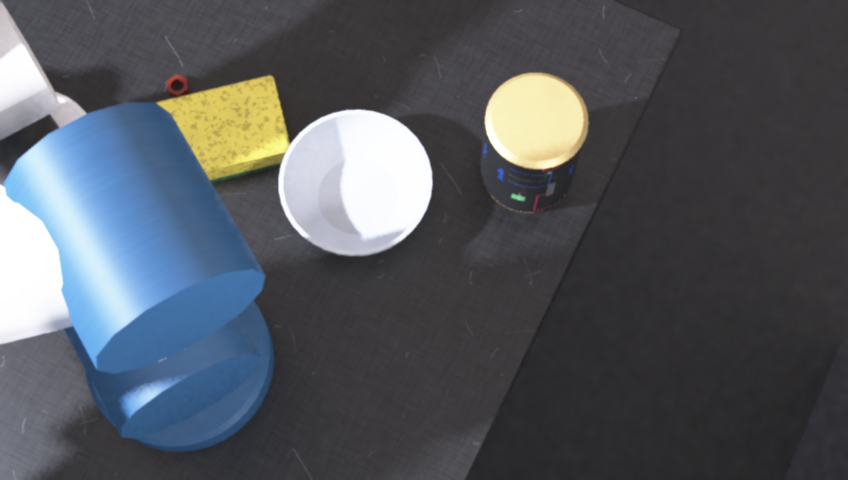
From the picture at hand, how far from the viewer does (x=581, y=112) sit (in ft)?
3.190

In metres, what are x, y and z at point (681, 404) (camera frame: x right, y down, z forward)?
(0.310, 0.198, 1.630)

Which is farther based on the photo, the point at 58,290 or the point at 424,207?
the point at 424,207

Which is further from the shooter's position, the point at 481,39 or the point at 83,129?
the point at 481,39

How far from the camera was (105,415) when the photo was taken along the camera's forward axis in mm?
990

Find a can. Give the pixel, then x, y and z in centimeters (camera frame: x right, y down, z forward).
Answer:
[532,141], at (7.7, -7.0, 96.6)

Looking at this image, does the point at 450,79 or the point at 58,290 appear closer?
the point at 58,290

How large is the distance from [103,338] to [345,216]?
0.373 m

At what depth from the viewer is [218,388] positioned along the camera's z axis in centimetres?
92.0

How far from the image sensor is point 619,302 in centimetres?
166.7

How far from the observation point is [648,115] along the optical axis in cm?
173.7

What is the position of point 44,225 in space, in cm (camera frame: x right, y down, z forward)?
(-20.4, -0.8, 72.9)

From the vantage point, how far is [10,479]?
1.008 meters

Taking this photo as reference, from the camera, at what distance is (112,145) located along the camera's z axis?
2.384ft

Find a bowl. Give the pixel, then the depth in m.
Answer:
[355, 182], 1.070 m

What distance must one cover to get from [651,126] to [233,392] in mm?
895

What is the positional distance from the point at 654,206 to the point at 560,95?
2.471 feet

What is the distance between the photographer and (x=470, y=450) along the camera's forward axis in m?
1.013

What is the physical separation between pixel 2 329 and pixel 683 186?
1.122 metres
